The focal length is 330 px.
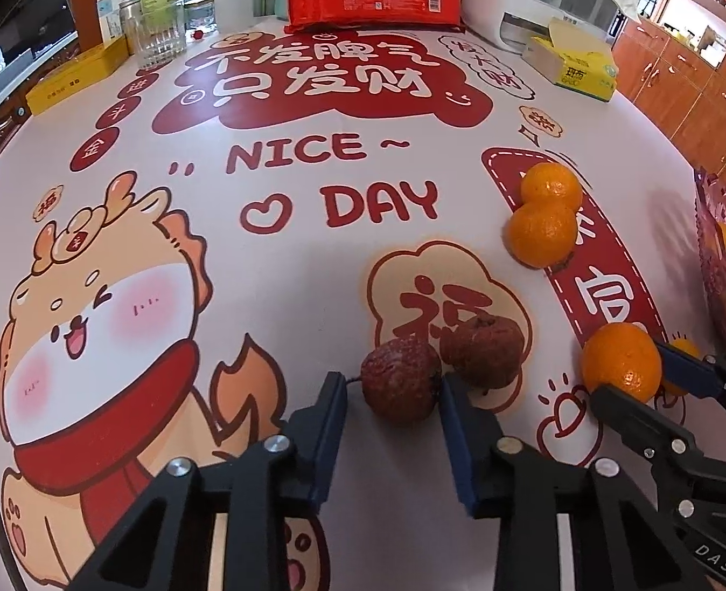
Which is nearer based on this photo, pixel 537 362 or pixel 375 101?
pixel 537 362

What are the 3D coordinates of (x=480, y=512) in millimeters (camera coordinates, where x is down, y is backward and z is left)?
(52, -63, -27)

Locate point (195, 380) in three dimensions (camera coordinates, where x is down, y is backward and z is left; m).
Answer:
(0.036, -0.126, 0.072)

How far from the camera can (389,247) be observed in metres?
0.168

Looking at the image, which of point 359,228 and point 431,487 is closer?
point 431,487

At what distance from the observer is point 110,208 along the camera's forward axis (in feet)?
0.557

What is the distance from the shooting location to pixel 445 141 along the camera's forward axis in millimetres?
222

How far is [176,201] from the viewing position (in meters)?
0.174

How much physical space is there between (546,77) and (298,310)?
1.614 ft

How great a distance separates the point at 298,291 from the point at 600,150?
0.341 metres

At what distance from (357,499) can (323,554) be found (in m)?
0.027

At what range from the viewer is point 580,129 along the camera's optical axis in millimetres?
282

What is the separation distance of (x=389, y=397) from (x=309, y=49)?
38.8 cm

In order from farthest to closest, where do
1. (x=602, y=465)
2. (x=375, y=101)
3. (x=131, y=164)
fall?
(x=375, y=101)
(x=131, y=164)
(x=602, y=465)

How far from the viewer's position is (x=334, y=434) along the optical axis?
94 millimetres

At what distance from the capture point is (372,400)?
0.363 ft

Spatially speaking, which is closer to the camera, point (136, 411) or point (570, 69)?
point (136, 411)

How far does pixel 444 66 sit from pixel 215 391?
39.3 centimetres

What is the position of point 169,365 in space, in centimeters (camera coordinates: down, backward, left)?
(3.1, -12.7, 8.7)

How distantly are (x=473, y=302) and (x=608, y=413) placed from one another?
8.6 centimetres

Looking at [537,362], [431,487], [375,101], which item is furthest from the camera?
[375,101]

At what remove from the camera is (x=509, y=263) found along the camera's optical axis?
170 mm

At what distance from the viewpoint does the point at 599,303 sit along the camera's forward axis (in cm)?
16.3
